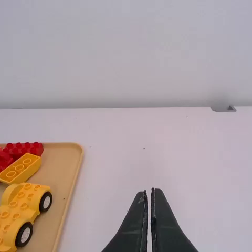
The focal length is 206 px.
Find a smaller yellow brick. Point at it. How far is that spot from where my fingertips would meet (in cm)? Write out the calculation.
Where the fingertips would meet: at (144, 202), depth ≈ 9.5 cm
Smaller yellow brick: at (20, 167), depth ≈ 33.3 cm
Forward = object depth − fingertip depth = 33.3 − 9.5 = 23.8 cm
Right of the fingertips ≈ -20.1 cm
Down from the fingertips ≈ 3.1 cm
Straight-line distance = √(forward² + right² + down²) = √(23.8² + (-20.1)² + 3.1²) = 31.3 cm
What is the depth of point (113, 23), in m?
0.471
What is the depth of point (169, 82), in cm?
55.8
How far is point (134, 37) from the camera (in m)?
0.490
